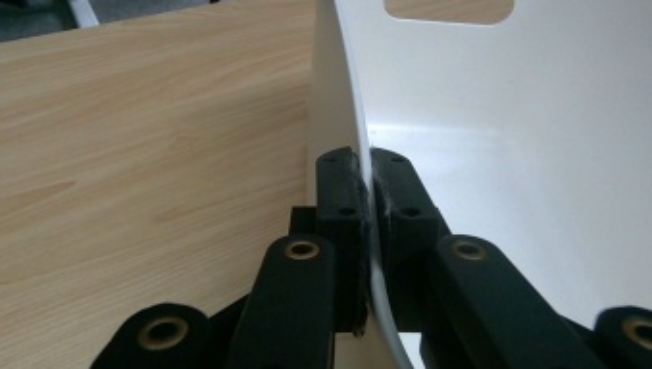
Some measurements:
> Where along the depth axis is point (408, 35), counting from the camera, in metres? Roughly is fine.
0.27 m
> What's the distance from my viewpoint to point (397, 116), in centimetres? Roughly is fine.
30 cm
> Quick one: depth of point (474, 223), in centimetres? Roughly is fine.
26 cm
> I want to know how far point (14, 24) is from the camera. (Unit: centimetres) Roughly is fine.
145 cm
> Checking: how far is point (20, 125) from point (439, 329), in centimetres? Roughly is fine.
33 cm
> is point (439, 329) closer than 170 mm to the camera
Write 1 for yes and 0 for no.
1
